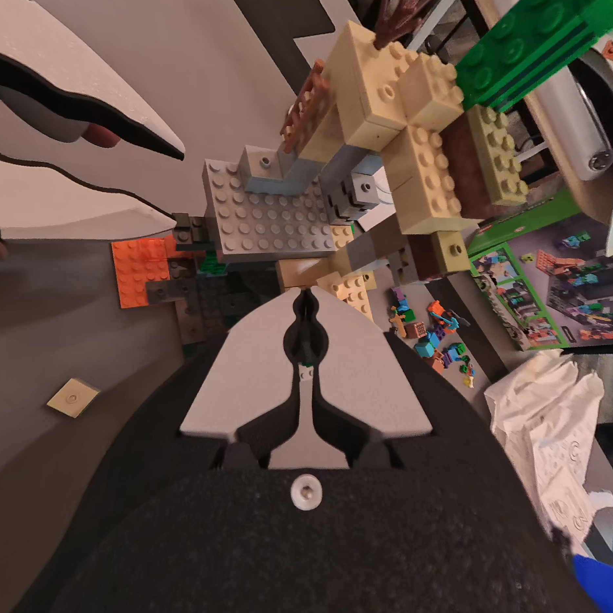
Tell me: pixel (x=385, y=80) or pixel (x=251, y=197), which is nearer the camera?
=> Pixel (x=385, y=80).
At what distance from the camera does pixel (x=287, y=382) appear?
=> Somewhere near 7.6 centimetres.
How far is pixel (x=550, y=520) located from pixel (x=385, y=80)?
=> approx 48.1 centimetres
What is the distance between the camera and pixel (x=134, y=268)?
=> Its depth is about 18.4 centimetres.
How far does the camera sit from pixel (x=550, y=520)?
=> 31.3 centimetres, roughly.
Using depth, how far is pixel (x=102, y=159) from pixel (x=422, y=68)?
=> Roughly 21.6 centimetres in a straight line.
